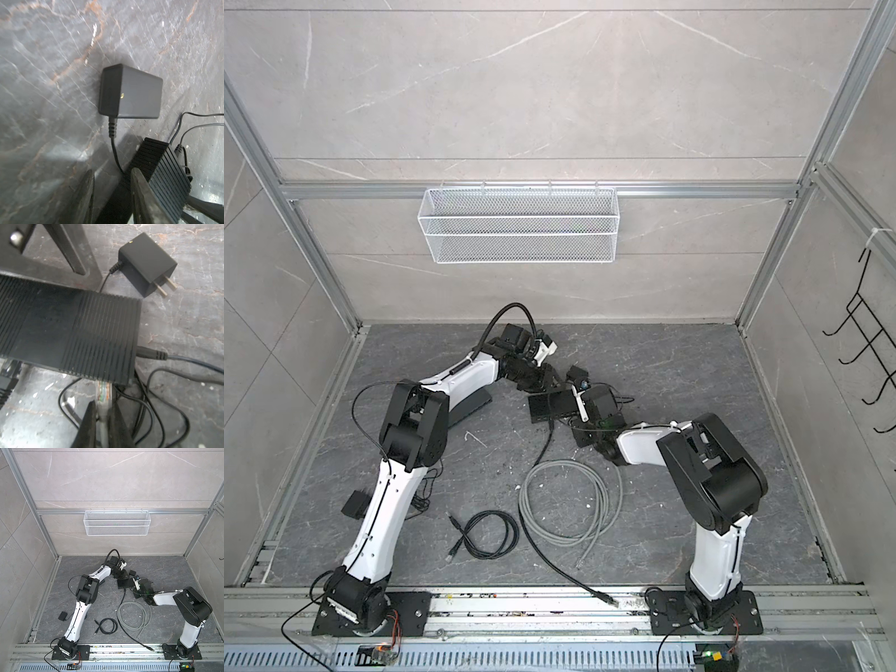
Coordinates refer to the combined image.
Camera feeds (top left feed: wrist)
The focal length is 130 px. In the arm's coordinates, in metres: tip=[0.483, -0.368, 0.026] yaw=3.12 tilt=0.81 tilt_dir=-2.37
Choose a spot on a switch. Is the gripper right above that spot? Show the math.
Switch: pixel (166, 170)
Going straight down, the gripper lands at: (102, 172)
Offset right in the image ≈ 0.047 m
Offset up in the image ≈ -0.001 m
Image right, in the arm's axes = (cos(yaw), sin(yaw)) = (cos(3.12), sin(3.12)) = (-1.000, 0.022)
Image up, in the arm's axes = (-sin(yaw), cos(yaw)) = (-0.022, -1.000)
Move = offset right × image right + offset up × image up = 0.047 × (-1.000, 0.022) + (-0.001) × (-0.022, -1.000) = (-0.047, 0.002) m
New position = tip + move = (0.483, -0.368) + (-0.047, 0.002) = (0.436, -0.366) m
Length of the move = √((-0.047)² + 0.002²) = 0.047 m
Lined up (within 0.02 m)? 0.047 ≥ 0.02, so no
